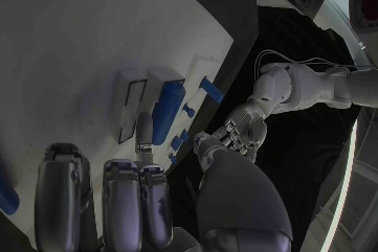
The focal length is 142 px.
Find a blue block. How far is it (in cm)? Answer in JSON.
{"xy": [167, 111], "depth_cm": 13.2}
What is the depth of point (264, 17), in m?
0.946
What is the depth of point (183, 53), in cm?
14.4
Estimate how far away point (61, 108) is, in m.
0.070
